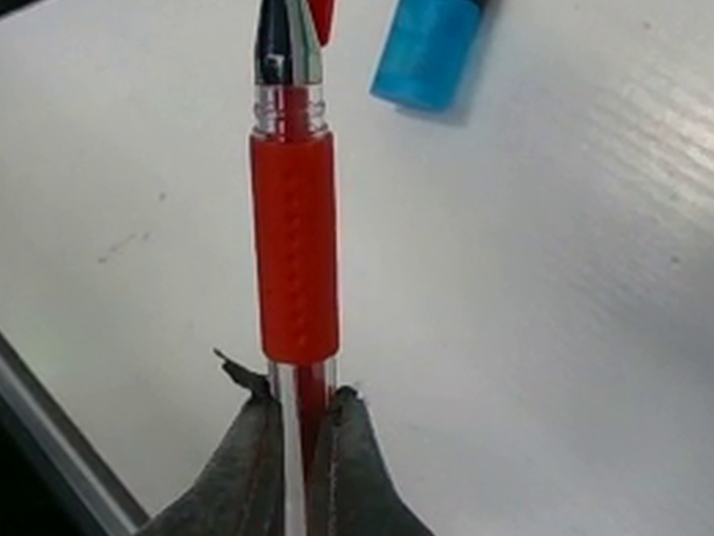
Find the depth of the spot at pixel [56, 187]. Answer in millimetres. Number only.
427
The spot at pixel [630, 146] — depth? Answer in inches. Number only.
11.0
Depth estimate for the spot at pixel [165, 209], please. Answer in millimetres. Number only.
385
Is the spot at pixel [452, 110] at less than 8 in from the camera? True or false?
False.
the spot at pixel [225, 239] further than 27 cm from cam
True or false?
True.
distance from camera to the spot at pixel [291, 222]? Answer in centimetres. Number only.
12.9
